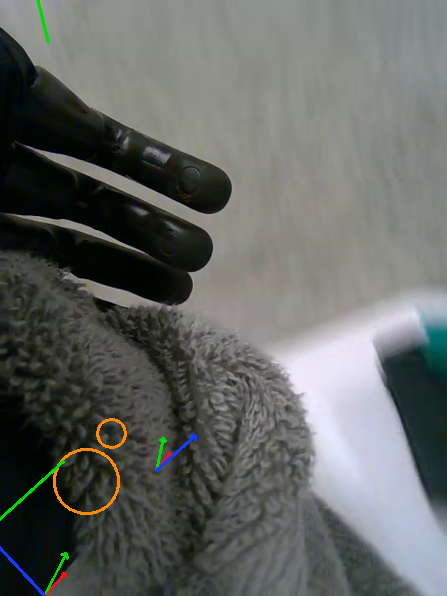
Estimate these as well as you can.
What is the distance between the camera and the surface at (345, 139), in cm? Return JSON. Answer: {"result_cm": 54.1}
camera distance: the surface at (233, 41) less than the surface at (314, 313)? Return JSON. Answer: {"result": true}
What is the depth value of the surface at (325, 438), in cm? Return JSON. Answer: {"result_cm": 36.9}
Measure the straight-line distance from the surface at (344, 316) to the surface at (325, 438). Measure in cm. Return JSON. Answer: {"result_cm": 29.1}
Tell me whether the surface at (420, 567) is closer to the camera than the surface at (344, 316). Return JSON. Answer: {"result": true}
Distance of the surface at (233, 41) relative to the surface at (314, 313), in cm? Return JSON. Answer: {"result_cm": 41.5}
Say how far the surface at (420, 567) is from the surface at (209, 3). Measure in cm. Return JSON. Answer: {"result_cm": 62.9}
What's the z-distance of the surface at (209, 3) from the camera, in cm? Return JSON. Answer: {"result_cm": 47.6}
